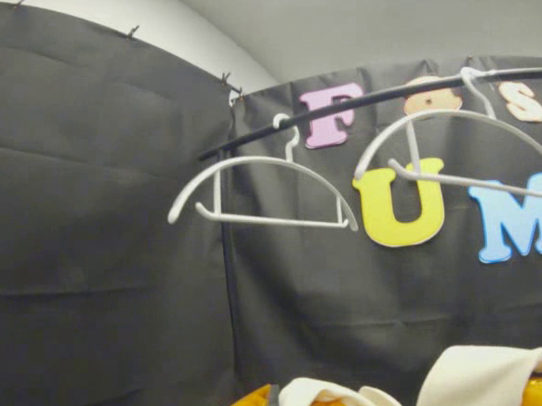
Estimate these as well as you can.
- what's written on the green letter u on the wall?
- the letter u is actually yellow, not green, and nothing is written on it.
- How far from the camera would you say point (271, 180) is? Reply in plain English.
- Approximately 116.4 cm.
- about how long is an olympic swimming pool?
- 50 metres
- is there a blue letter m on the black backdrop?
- yes, there is
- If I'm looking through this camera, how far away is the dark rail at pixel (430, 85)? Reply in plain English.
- It's 34.2 cm away.
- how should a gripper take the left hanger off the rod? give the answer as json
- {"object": "left white hanger", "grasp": "hold it near the base of the hook", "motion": "lift up until the hook clears the rod, then pull away", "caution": "avoid bumping the other hanger"}
